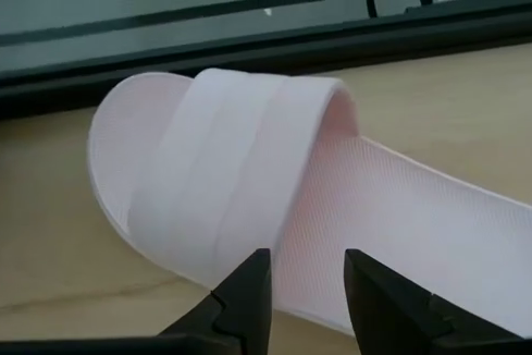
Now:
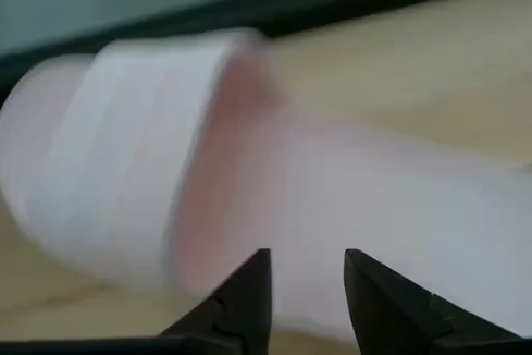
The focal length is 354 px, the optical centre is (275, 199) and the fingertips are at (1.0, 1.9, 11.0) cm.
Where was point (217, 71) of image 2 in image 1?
[326, 105]
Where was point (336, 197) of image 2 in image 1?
[399, 225]
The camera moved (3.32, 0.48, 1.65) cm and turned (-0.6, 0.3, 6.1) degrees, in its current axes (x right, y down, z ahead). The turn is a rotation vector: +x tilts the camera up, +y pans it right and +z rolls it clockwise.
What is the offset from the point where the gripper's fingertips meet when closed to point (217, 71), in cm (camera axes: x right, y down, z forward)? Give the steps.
Match in image 1: (326, 105)
Lens distortion: small
With the camera's turn undone = (326, 105) rotated by (0.6, -0.3, -6.1) degrees = (314, 96)
Shift in x = 314 - 217 = 97 px
Pixels from centre = 314 - 275 = 39 px
Depth = (focal length × move right - pixels from centre × move ahead) / shift = (354 × 3.32 - 39 × 1.65) / 97 = (1175.28 - 64.35) / 97 = 1110.93 / 97 = 11.5 cm
Right of the camera = (x - centre x) × depth / focal length = (217 - 275) × 11.5 / 354 = -1.9 cm
Down from the camera = (y - centre y) × depth / focal length = (71 - 199) × 11.5 / 354 = -4.2 cm
From the fingertips = (right, down, depth) - fingertips = (-1.9, -4.2, 11.5) - (1.0, 1.9, 11.0) = (-2.9, -6.1, 0.5) cm
Is that point where the fingertips would close? no
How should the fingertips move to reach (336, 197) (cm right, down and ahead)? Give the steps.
Match in image 1: (399, 225)
Lens distortion: small
With the camera's turn undone = (399, 225) rotated by (0.6, -0.3, -6.1) degrees = (399, 208)
Shift in x = 399 - 336 = 63 px
Pixels from centre = 399 - 275 = 124 px
Depth = (focal length × move right - pixels from centre × move ahead) / shift = (354 × 3.32 - 124 × 1.65) / 63 = (1175.28 - 204.6) / 63 = 970.68 / 63 = 15.4 cm
Right of the camera = (x - centre x) × depth / focal length = (336 - 275) × 15.4 / 354 = 2.7 cm
Down from the camera = (y - centre y) × depth / focal length = (197 - 199) × 15.4 / 354 = -0.1 cm
From the fingertips = (right, down, depth) - fingertips = (2.7, -0.1, 15.4) - (1.0, 1.9, 11.0) = (1.7, -2.0, 4.4) cm
Is that point where the fingertips would close? no
